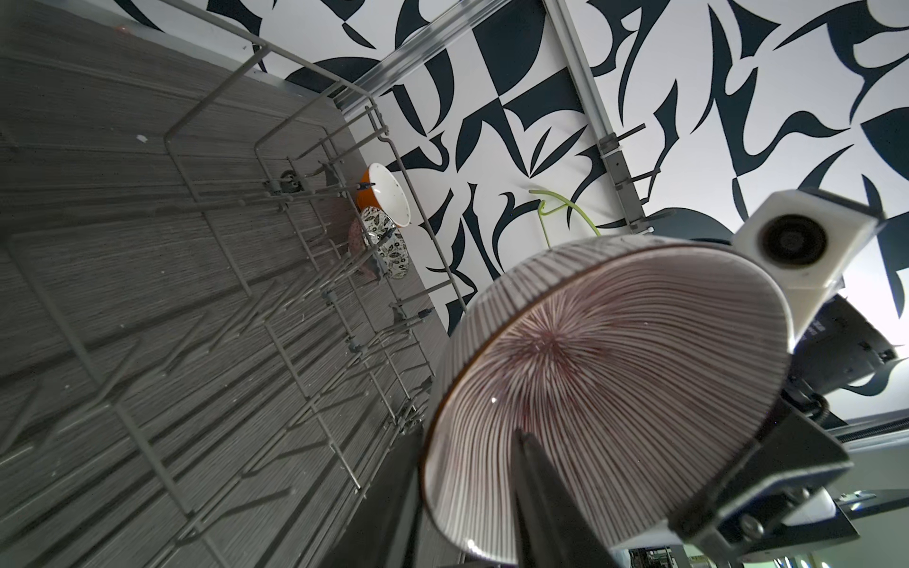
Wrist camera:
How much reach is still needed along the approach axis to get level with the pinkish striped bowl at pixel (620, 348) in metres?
0.031 m

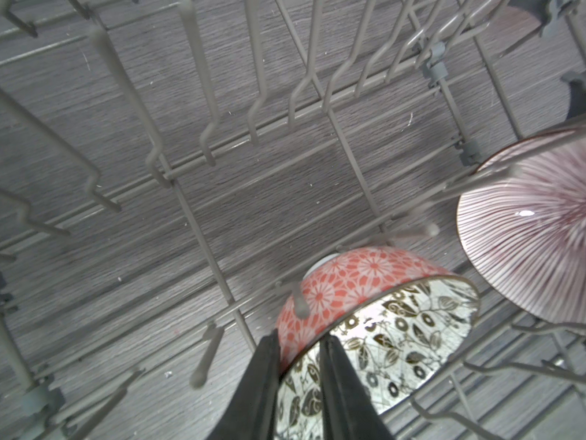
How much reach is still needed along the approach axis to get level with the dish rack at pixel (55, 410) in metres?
0.017 m

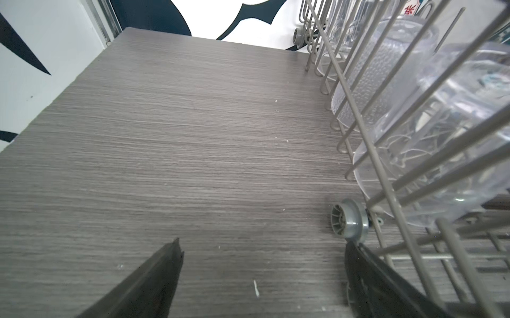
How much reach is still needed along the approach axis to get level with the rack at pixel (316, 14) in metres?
0.317 m

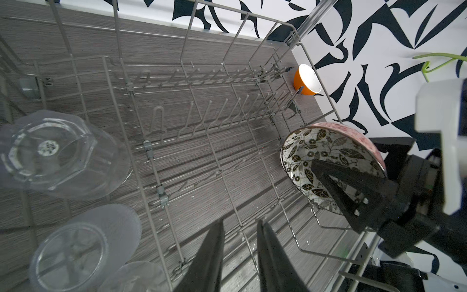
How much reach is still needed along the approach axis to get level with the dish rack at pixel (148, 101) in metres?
0.263 m

